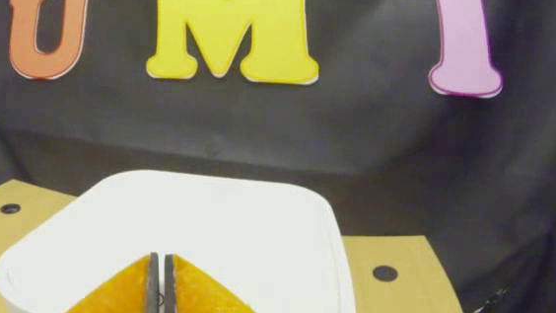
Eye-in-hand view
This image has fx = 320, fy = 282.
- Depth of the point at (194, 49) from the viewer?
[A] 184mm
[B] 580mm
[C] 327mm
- [B]
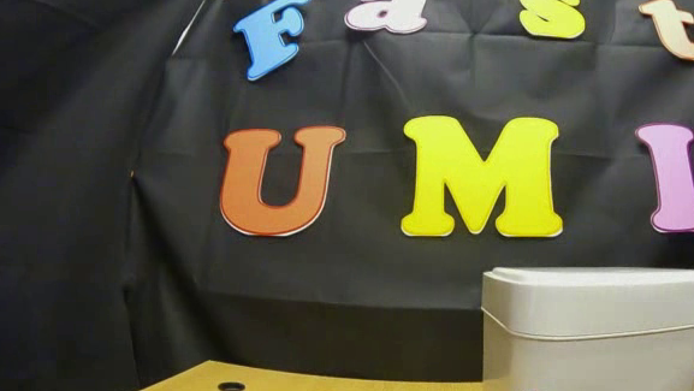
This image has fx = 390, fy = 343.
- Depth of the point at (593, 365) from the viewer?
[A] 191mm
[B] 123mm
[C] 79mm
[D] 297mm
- [A]
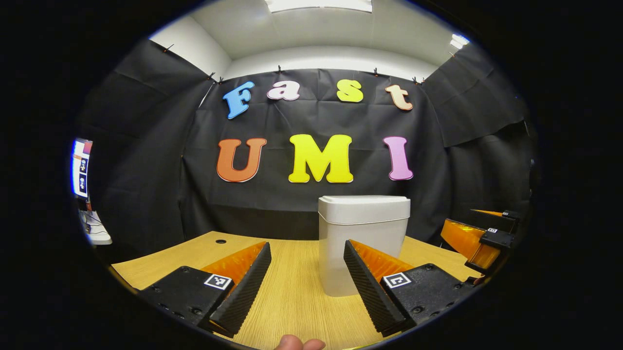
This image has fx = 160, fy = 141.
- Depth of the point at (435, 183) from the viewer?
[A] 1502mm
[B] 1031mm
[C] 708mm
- [C]
